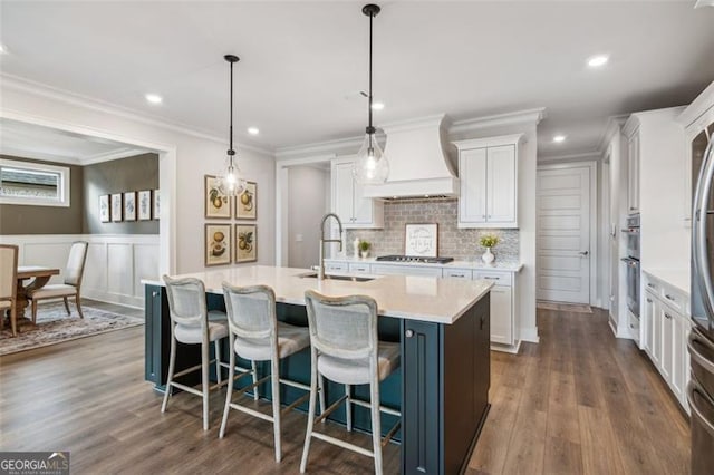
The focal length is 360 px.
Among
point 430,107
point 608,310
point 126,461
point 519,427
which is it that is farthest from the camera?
point 608,310

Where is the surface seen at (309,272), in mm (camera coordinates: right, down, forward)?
(-435, 323, 3336)

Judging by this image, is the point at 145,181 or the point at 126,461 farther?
the point at 145,181

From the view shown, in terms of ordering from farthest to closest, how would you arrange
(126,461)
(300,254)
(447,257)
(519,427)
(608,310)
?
(300,254), (608,310), (447,257), (519,427), (126,461)

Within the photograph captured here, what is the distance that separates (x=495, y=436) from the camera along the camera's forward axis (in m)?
2.30

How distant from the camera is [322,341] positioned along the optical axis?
6.26ft

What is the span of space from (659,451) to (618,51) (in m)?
2.73

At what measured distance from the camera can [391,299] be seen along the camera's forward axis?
6.79ft

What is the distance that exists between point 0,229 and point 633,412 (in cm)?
849

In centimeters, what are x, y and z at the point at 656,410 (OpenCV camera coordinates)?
(215, 124, 260)

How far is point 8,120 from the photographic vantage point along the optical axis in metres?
3.28

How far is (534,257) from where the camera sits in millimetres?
4191

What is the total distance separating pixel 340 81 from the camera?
11.0ft

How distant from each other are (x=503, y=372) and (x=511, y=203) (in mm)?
1835

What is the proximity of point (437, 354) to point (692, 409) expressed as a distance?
1119mm

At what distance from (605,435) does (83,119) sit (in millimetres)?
5273

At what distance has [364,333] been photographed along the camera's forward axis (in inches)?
70.1

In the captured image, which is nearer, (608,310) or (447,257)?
(447,257)

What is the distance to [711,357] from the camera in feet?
4.64

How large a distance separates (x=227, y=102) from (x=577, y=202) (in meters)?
5.67

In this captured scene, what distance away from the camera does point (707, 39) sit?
258cm

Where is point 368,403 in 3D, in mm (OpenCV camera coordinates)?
(74, 1046, 2293)

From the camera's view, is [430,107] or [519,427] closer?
[519,427]
